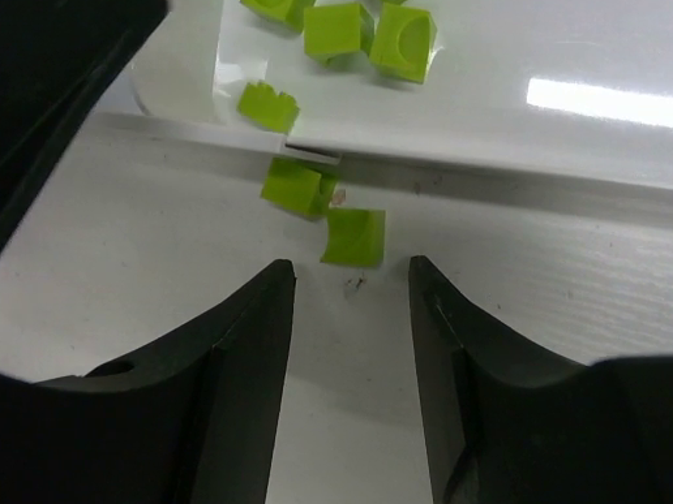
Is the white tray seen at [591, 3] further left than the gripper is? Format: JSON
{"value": false}

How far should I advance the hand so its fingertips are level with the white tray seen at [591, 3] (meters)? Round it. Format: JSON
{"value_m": 0.05}

